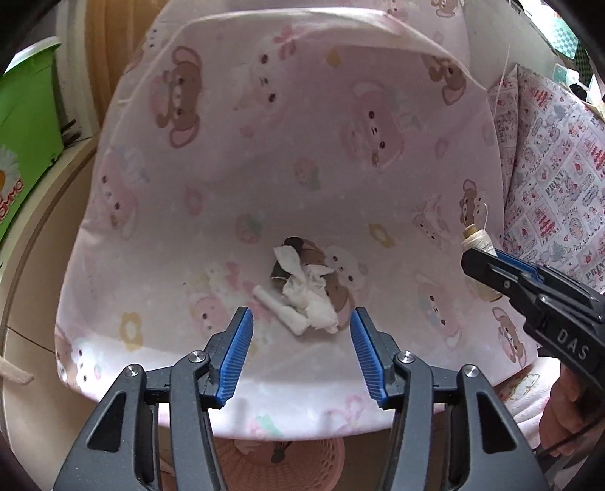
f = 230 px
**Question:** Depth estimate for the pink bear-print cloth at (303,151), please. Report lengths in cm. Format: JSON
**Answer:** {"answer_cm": 20.0}

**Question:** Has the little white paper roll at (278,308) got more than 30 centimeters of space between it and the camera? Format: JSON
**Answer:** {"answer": false}

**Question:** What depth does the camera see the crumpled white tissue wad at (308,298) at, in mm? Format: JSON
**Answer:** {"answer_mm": 179}

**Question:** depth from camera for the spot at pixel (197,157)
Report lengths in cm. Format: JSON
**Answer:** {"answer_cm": 18.8}

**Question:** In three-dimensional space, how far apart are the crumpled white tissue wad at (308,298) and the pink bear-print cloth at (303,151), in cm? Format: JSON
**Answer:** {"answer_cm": 13.1}

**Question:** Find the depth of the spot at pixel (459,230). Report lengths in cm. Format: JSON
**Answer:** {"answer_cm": 28.5}

